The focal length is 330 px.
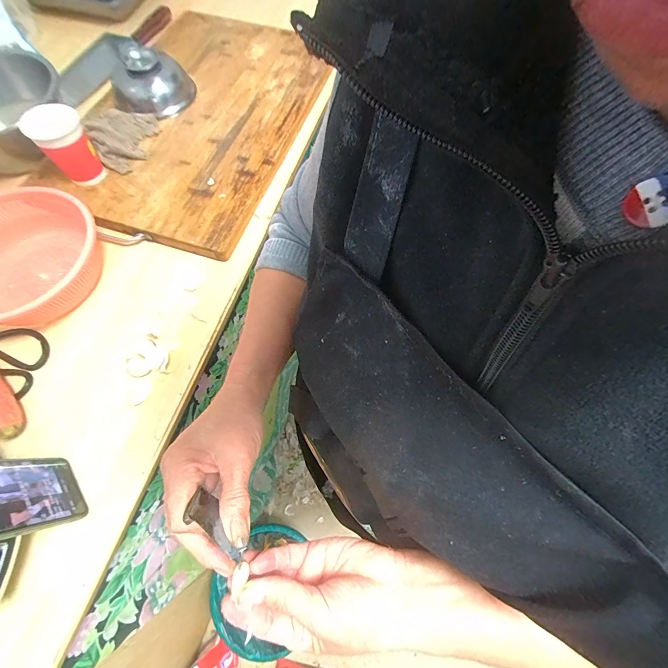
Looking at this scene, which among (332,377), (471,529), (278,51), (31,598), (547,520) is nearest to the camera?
(547,520)

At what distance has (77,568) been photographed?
0.356 m

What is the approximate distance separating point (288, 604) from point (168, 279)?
431 millimetres

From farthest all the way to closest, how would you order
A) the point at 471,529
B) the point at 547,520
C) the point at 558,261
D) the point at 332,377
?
the point at 332,377, the point at 471,529, the point at 547,520, the point at 558,261

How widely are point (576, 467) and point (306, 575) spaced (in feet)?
0.707

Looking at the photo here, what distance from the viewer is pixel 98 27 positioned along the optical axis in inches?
31.72

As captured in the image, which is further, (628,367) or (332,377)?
(332,377)

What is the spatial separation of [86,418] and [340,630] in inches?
15.25

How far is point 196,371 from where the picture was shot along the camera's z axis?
440 mm

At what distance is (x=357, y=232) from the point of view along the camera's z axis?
0.594 feet

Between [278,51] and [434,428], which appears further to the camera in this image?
[278,51]

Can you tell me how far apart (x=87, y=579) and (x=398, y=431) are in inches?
15.47

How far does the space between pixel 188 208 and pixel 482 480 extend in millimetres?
529

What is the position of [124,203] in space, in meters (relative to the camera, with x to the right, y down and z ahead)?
(-0.324, -0.202, 0.516)

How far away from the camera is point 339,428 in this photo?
0.766 ft

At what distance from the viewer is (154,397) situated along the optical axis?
0.425 m

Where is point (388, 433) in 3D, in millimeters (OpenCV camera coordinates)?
(33, 60, 201)

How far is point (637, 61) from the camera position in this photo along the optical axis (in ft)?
0.322

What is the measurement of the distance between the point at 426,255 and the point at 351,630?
244 millimetres

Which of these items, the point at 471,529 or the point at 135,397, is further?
the point at 135,397

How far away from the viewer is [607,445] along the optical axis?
0.415ft

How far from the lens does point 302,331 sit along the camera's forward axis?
0.254 metres

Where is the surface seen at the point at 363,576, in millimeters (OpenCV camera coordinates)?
(21, 173, 239)
